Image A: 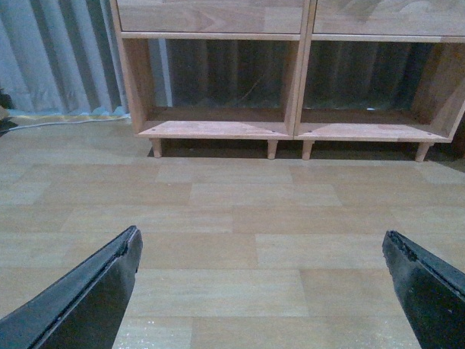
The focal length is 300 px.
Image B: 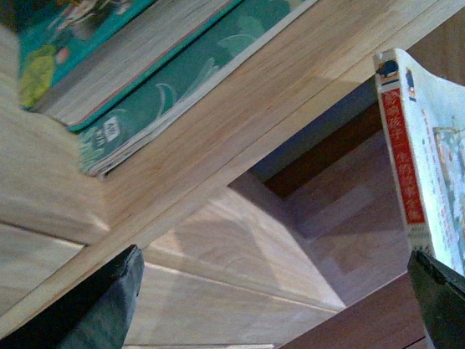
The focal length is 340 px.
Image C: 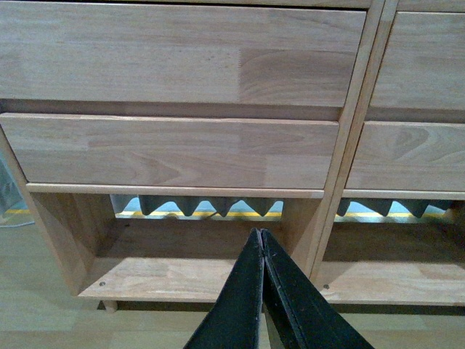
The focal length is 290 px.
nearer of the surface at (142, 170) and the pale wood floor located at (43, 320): The surface at (142, 170)
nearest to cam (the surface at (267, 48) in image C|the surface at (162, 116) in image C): The surface at (267, 48) in image C
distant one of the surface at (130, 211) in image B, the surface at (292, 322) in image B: The surface at (292, 322) in image B
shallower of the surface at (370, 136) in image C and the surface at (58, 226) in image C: The surface at (370, 136) in image C
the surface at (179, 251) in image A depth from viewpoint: 797 mm
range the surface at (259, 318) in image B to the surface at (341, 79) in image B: 387 mm
